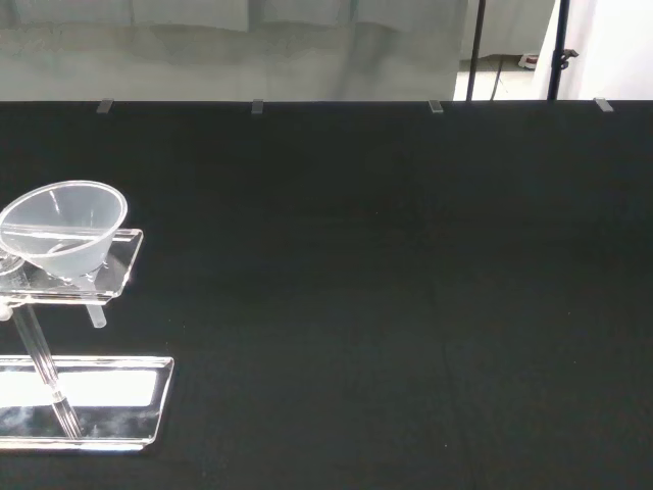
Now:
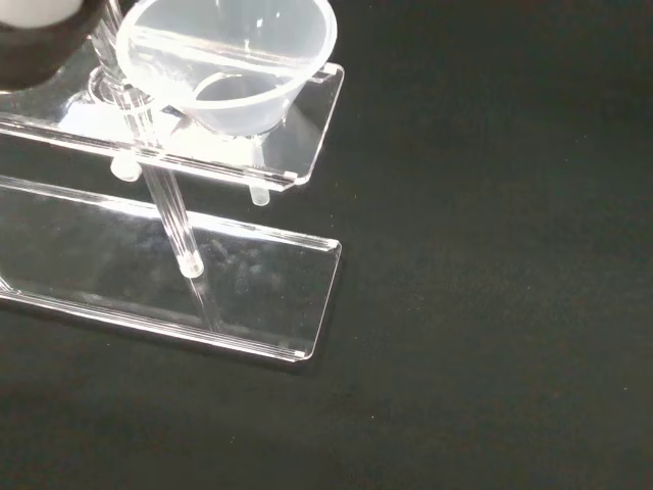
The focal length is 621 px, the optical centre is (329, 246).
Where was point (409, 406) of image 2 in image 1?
[229, 460]
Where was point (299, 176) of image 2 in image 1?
[114, 292]
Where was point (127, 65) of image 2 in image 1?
[3, 245]
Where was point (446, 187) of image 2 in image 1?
[250, 309]
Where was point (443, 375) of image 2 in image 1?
[252, 434]
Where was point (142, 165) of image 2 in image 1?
[12, 309]
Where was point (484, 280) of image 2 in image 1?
[279, 366]
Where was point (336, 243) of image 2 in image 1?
[169, 359]
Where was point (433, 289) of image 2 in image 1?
[243, 378]
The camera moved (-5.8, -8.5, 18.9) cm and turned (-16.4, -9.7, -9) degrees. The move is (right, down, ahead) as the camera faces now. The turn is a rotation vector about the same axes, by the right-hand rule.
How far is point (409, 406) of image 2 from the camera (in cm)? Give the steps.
In image 1: (229, 460)
Lens distortion: small
Corrected for the turn = (229, 460) rotated by (16.4, 9.7, 9) degrees = (321, 264)
Disparity in y = 264 - 406 = -142 px
Pixels from centre = 264 - 246 = 18 px
Depth = (focal length * move down - pixels from centre * move ahead) / disparity = (621 * (-8.5) - 18 * 18.9) / (-142) = (-5278.5 - 340.2) / (-142) = -5618.7 / (-142) = 39.6 cm
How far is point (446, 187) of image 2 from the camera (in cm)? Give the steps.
In image 1: (250, 309)
Lens distortion: small
Corrected for the turn = (250, 309) rotated by (16.4, 9.7, 9) degrees = (361, 125)
Disparity in x = 361 - 446 = -85 px
Pixels from centre = 361 - 329 = 32 px
Depth = (focal length * move right - pixels from centre * move ahead) / disparity = (621 * (-5.8) - 32 * 18.9) / (-85) = (-3601.8 - 604.8) / (-85) = -4206.6 / (-85) = 49.5 cm
